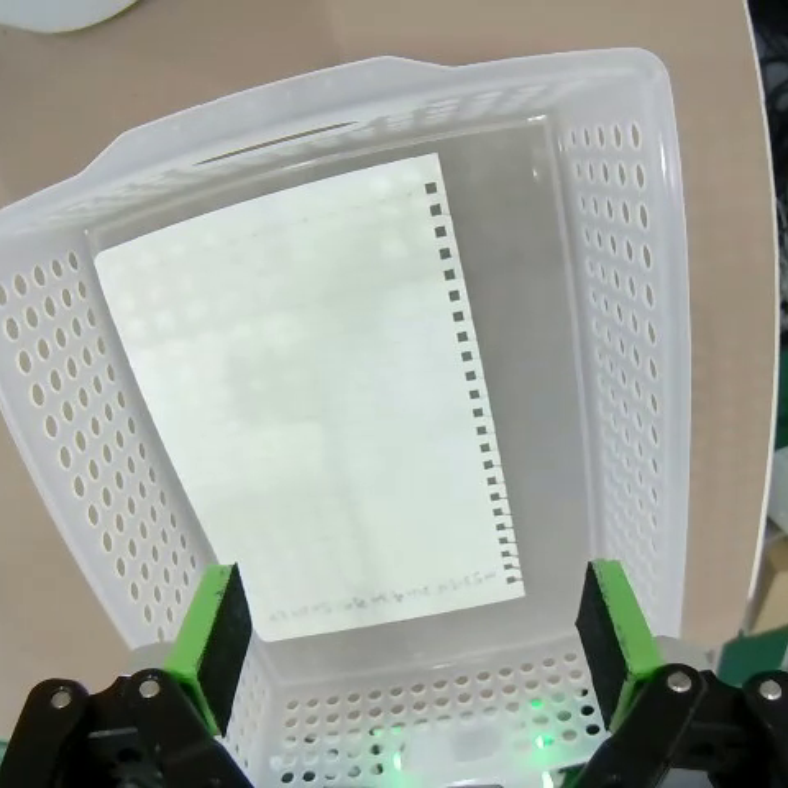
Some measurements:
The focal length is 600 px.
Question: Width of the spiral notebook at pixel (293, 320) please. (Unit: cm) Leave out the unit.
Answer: 13.9

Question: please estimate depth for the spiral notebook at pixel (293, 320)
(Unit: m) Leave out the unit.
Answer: 0.225

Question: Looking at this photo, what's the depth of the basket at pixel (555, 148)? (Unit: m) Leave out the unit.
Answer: 0.204

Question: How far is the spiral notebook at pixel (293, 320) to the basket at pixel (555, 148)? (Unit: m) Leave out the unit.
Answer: 0.120

